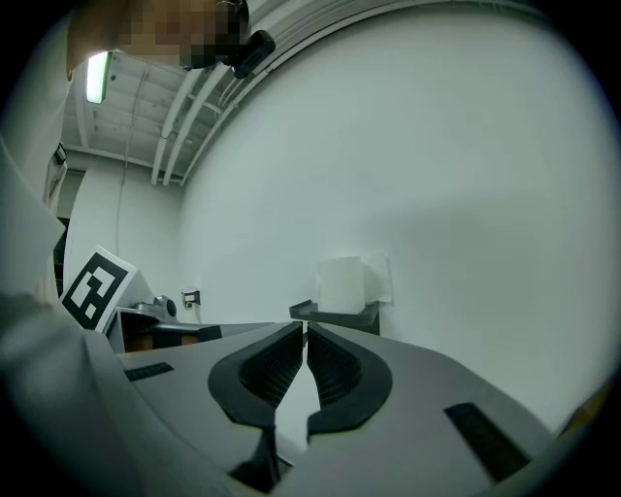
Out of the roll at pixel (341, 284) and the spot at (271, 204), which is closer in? roll at pixel (341, 284)
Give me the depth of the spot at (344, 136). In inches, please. 13.4
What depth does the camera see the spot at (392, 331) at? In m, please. 0.246
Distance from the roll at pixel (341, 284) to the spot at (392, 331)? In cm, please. 15.0
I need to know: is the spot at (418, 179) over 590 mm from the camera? No
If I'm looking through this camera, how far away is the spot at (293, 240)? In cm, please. 40.6
